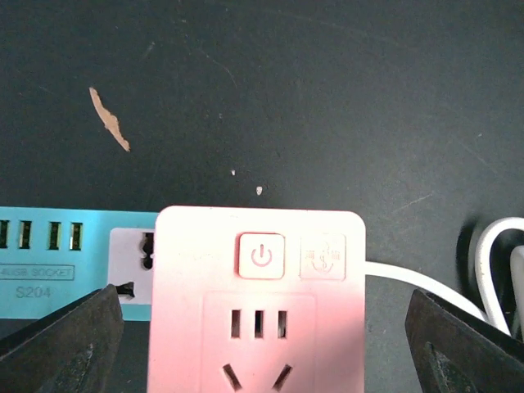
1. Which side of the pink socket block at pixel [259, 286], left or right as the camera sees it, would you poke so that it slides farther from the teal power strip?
Left
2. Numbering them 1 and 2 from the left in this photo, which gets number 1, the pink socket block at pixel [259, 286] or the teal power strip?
The teal power strip
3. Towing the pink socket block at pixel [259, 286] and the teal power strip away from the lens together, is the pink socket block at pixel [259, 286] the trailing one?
Yes
